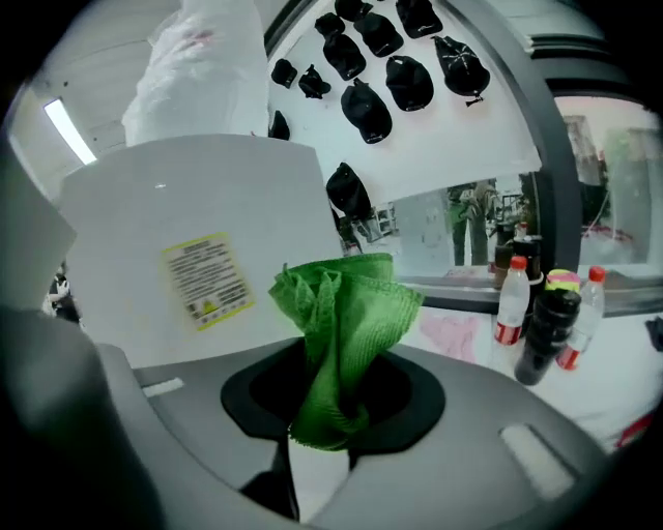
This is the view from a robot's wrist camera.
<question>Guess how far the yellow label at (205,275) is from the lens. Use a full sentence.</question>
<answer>The estimated depth of the yellow label at (205,275) from the camera is 3.9 in.</answer>
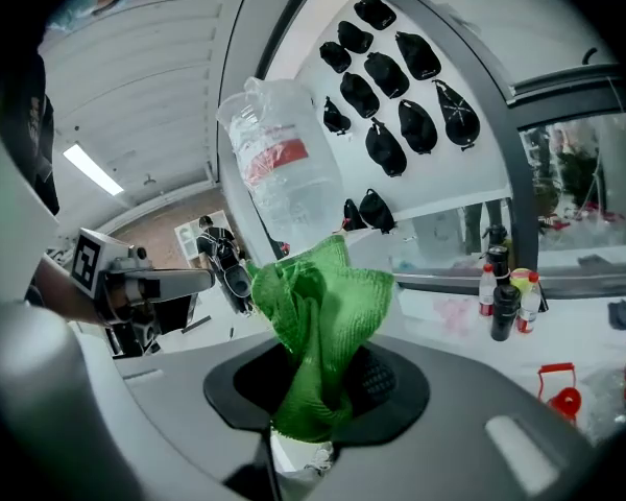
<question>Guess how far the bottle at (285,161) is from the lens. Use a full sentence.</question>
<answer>The estimated depth of the bottle at (285,161) from the camera is 12.8 in.</answer>
